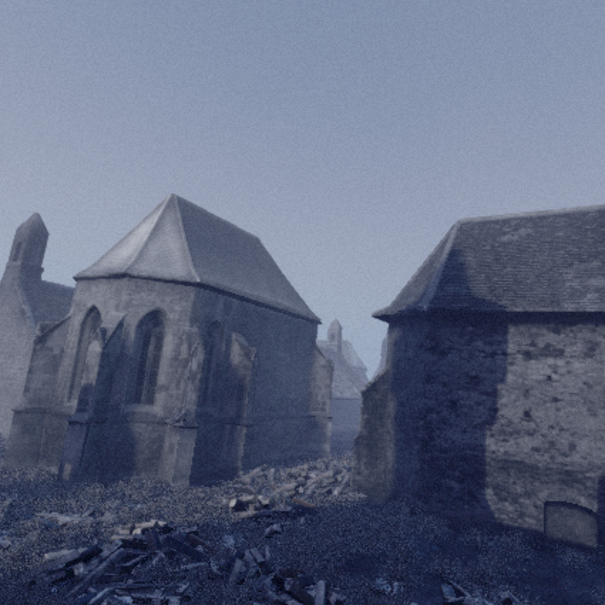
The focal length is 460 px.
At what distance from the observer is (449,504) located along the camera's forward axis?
15.0 metres

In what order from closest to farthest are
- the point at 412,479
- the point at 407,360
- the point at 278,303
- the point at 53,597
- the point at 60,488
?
the point at 53,597 < the point at 60,488 < the point at 412,479 < the point at 407,360 < the point at 278,303

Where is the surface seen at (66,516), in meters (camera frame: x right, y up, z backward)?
(-6.29, -5.66, -12.96)

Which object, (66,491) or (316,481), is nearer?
(66,491)

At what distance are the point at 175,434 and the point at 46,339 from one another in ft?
21.5

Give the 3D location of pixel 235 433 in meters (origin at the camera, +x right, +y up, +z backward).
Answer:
(-2.69, -5.30, -19.24)

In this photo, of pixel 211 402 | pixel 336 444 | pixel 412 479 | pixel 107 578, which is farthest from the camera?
pixel 336 444

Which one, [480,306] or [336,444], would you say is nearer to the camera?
[480,306]

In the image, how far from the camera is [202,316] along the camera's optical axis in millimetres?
18908

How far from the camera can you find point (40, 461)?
17769 millimetres

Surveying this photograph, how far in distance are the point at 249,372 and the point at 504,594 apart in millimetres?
12425

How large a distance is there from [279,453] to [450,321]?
1188 centimetres

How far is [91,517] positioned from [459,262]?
47.9ft

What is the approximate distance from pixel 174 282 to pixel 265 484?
839 centimetres

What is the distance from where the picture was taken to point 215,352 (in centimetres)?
1987

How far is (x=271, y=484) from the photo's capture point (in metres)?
17.1

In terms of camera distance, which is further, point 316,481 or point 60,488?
point 316,481

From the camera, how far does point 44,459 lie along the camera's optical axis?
17.7 meters

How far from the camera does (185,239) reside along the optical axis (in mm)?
20018

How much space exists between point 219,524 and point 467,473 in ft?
25.5

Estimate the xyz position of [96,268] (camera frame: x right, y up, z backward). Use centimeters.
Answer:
(-840, 145, -1899)

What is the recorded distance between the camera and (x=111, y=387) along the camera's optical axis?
17.2 meters

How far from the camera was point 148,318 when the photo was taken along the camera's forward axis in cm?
1807
